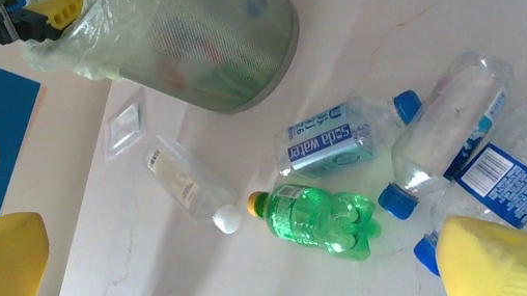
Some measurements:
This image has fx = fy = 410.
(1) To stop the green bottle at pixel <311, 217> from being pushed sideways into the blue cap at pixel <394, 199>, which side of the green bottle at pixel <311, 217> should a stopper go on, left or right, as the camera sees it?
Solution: Right
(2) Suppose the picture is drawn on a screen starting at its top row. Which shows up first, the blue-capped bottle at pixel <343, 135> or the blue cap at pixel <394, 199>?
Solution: The blue-capped bottle
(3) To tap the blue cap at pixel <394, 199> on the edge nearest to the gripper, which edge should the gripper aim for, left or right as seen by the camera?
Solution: Left
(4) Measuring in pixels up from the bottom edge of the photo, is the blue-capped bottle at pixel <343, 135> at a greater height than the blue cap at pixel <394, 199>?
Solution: Yes
